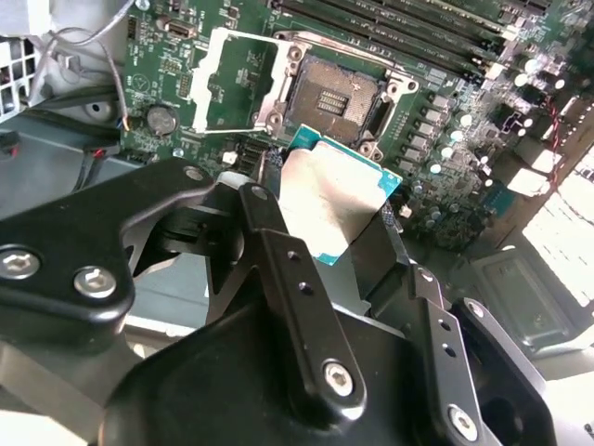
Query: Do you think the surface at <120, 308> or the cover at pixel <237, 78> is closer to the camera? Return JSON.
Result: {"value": "surface at <120, 308>"}
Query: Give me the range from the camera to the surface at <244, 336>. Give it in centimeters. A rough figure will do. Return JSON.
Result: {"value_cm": 7}
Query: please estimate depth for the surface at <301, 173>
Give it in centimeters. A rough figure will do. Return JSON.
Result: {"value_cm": 14}
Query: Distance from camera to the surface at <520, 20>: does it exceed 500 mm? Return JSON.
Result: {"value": false}
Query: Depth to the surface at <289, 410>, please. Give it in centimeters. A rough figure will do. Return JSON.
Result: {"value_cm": 6}
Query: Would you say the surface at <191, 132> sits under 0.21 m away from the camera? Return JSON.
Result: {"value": false}
